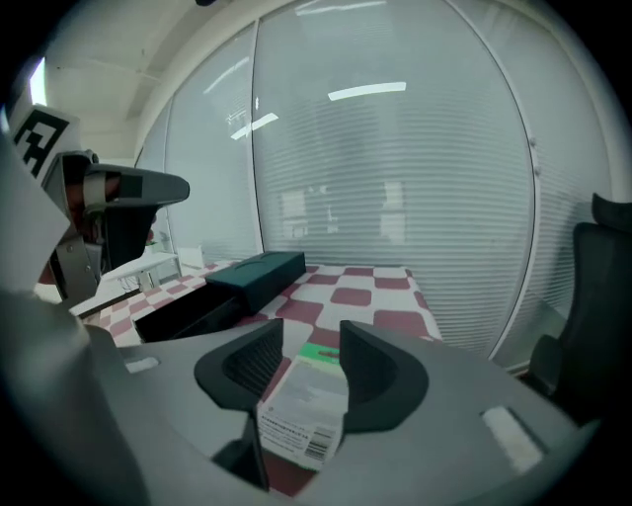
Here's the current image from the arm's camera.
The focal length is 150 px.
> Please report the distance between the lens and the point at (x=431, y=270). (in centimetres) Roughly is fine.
40 cm.
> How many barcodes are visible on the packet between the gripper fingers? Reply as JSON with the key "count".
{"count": 1}
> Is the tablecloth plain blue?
No, it has a checkered pattern of white and dusky red.
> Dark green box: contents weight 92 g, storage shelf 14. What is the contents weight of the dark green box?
92 g
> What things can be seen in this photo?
There is a checkered tabletop, a dark open box, a clear packet with a barcode, black gripper fingers, a black chair and large glass panels.
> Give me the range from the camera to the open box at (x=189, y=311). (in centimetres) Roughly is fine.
24 cm.
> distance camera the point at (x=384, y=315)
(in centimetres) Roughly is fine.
23 cm.
